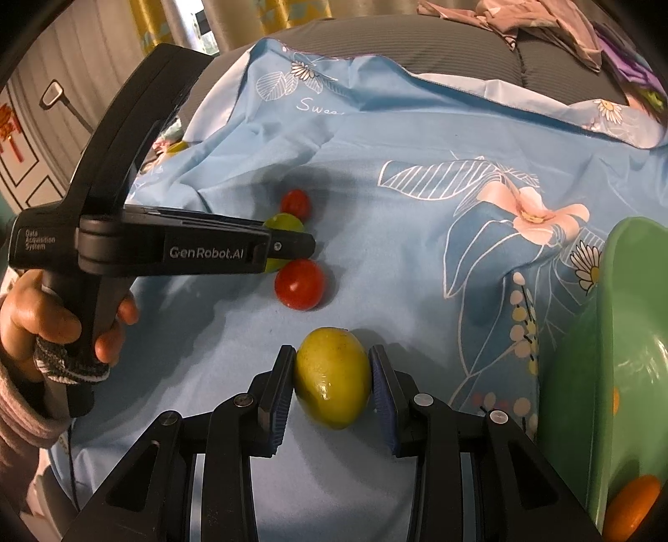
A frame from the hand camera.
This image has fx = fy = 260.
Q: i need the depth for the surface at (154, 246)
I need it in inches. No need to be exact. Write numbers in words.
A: Three inches.
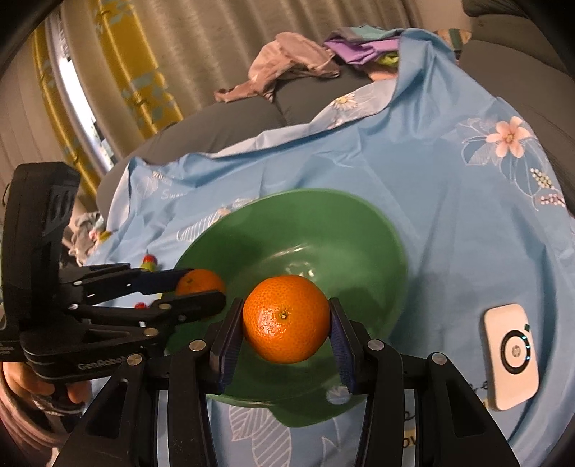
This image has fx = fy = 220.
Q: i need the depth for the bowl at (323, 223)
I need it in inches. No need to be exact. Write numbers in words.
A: Nine inches.
